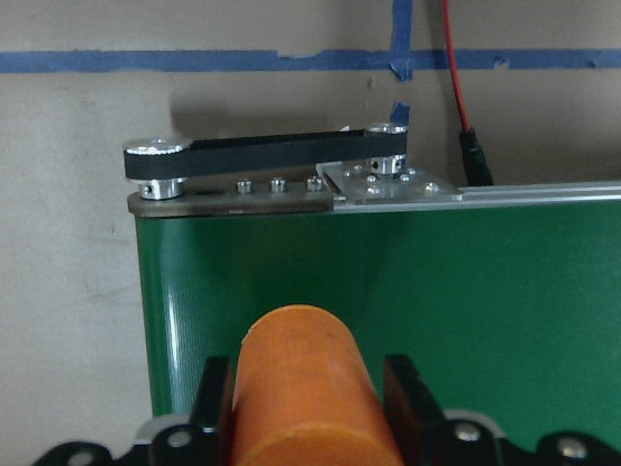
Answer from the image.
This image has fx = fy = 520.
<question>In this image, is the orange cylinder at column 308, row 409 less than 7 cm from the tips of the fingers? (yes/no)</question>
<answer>yes</answer>
